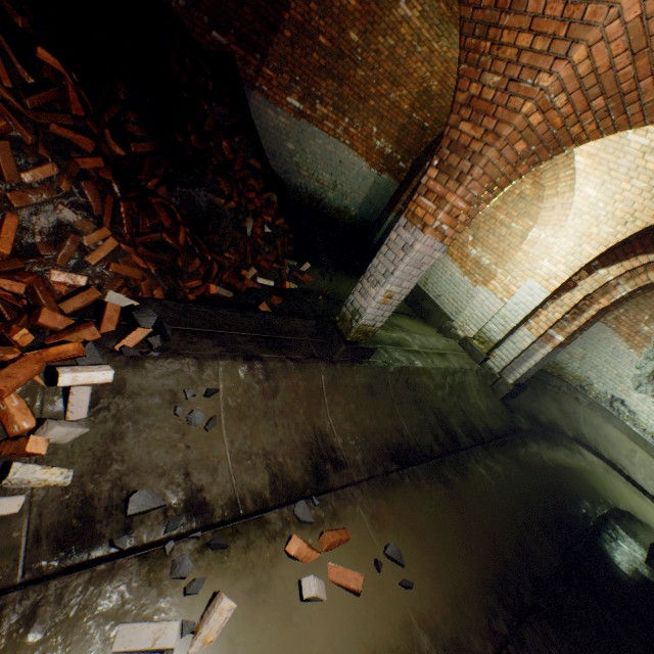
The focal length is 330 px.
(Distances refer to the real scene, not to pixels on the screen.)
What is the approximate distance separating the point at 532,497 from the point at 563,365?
4.69 m

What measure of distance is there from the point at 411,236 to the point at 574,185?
4043mm

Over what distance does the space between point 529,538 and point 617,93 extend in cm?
490

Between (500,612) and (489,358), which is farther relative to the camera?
(489,358)

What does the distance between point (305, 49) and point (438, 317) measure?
616 cm

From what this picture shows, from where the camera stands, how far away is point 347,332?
417 centimetres

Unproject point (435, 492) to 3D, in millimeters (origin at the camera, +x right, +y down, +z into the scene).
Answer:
(1331, 2018, 3998)

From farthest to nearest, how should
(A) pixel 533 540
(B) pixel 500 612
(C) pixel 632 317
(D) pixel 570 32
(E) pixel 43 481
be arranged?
(C) pixel 632 317, (A) pixel 533 540, (B) pixel 500 612, (D) pixel 570 32, (E) pixel 43 481

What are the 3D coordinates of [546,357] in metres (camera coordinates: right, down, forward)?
(4.27, 0.59, 6.37)

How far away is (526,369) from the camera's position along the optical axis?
641cm

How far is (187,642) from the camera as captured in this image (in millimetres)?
1937

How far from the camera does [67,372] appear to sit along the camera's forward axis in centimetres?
217

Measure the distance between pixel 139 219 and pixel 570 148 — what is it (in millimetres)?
4277

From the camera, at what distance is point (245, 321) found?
3764mm

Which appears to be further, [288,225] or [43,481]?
[288,225]

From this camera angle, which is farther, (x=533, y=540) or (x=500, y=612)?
(x=533, y=540)

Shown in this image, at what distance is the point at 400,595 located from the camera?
2.81 m

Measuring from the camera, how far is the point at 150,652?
71.9 inches

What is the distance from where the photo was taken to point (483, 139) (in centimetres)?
292

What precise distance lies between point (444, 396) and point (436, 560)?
103 inches

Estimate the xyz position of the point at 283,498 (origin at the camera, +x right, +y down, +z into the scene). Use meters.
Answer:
(-0.37, 1.46, 2.78)

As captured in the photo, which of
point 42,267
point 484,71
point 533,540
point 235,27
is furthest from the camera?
point 235,27

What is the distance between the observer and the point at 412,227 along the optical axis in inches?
140
